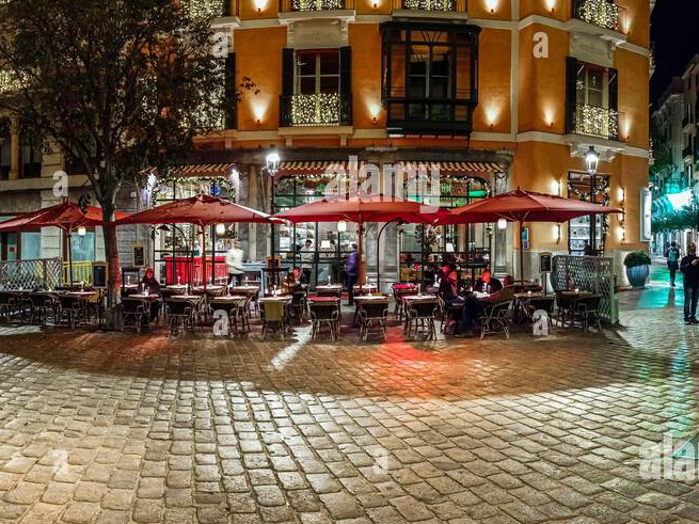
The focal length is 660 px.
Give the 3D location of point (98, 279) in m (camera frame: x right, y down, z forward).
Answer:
(-7.17, 0.47, 19.29)

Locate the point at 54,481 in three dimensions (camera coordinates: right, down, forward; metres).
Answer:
(-2.19, 1.63, 5.10)

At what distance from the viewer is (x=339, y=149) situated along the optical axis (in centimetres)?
2280

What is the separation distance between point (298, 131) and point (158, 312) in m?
10.3

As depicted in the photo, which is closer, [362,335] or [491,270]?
[362,335]

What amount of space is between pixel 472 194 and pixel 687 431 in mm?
17846

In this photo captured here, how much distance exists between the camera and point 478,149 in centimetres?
2269

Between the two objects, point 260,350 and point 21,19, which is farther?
point 21,19

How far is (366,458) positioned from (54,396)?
428cm

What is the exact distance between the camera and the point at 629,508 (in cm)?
441

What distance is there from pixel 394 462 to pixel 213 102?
11.9m

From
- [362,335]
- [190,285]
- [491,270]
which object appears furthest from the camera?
[491,270]

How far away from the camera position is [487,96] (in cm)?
2297

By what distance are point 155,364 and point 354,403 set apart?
3.81 metres

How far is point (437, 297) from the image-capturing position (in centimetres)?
1304

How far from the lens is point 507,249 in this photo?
22544 mm

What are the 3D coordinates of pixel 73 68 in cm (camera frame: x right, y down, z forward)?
(-555, -391, 1339)

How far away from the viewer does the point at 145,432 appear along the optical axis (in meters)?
6.36

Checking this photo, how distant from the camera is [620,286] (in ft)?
78.0

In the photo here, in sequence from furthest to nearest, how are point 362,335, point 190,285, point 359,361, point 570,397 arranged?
point 190,285
point 362,335
point 359,361
point 570,397

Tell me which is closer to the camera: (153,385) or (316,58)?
(153,385)

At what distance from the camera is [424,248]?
855 inches

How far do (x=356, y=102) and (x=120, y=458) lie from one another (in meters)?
18.8
